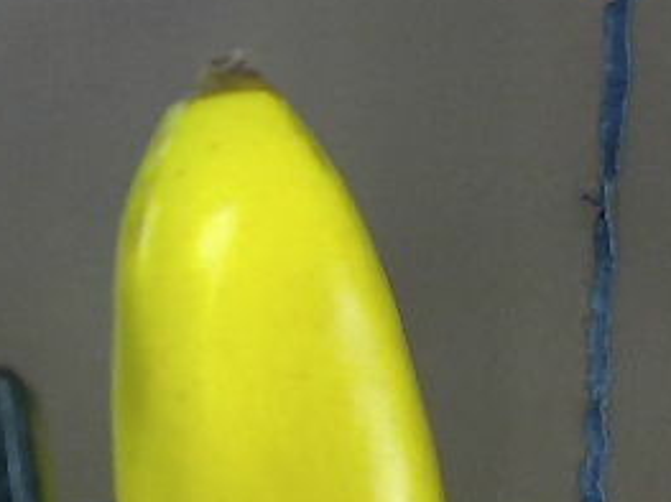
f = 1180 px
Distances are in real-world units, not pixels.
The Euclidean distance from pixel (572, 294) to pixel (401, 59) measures 10.1 cm.
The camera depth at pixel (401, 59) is 41.4 cm.
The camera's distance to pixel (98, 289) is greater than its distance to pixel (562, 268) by 9.4 cm.
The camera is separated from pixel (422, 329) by 40.3 cm.
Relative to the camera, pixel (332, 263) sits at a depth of 14.1 cm.
